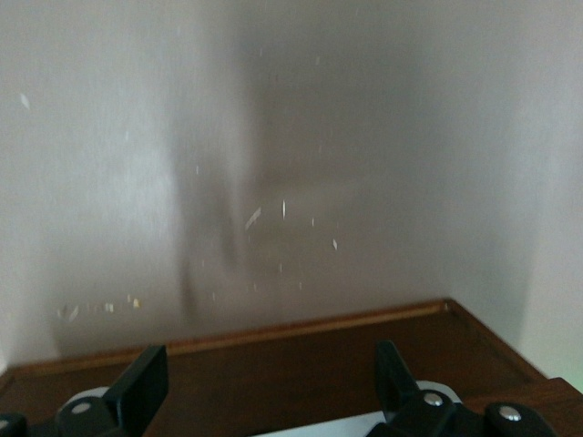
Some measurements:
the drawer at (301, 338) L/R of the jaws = Right.
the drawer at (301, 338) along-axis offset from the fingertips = 9.7 centimeters.
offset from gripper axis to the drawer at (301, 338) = Right: 1.5 centimeters, then down: 3.3 centimeters.
